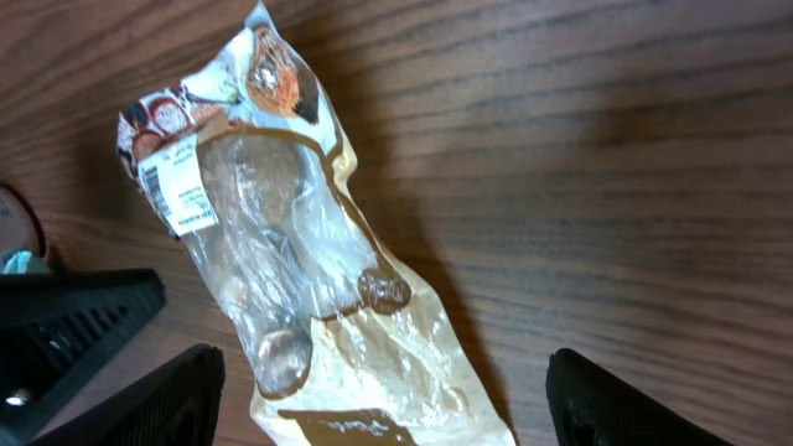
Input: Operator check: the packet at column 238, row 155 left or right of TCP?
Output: left
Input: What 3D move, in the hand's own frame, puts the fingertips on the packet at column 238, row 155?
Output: 0.062 m to the left, 0.029 m up, 0.083 m forward
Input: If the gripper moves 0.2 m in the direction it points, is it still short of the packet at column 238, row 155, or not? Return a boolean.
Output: false
